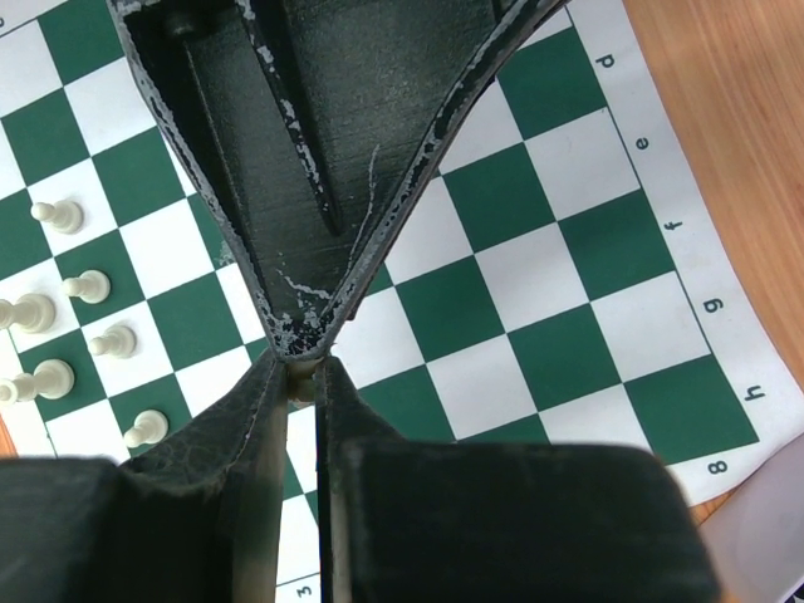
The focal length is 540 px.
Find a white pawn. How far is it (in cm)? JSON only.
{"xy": [150, 427], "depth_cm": 25.1}
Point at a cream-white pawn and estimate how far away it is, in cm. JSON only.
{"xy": [49, 383], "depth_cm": 25.3}
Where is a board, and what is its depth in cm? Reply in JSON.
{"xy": [557, 325], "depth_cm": 23.0}
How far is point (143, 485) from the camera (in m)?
0.041
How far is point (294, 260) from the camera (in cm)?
11.4
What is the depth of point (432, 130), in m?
0.093
